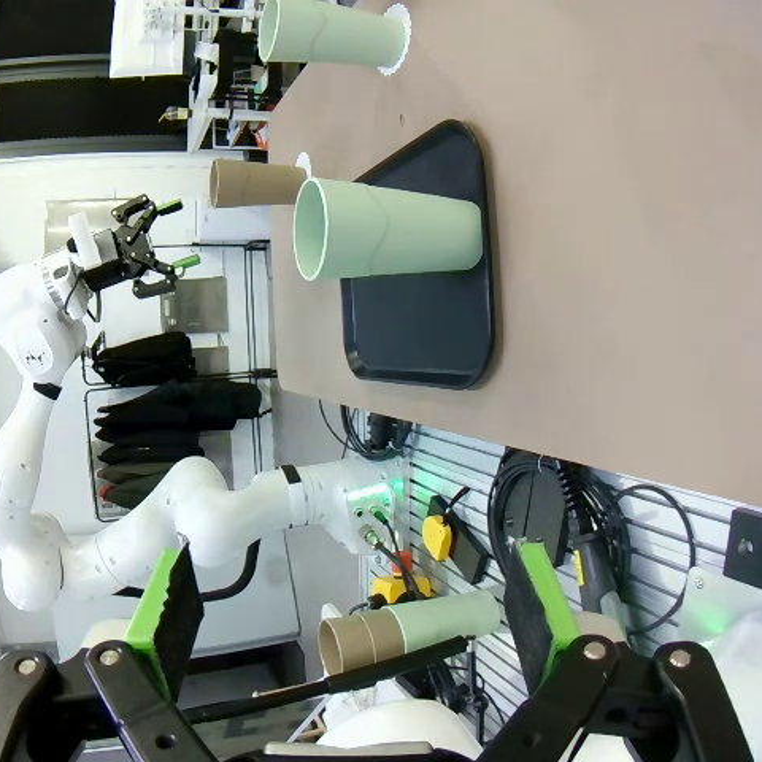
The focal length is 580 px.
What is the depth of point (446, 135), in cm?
52.2
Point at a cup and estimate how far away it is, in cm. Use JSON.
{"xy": [354, 229], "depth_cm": 43.9}
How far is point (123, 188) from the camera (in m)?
3.817
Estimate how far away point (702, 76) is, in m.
0.260
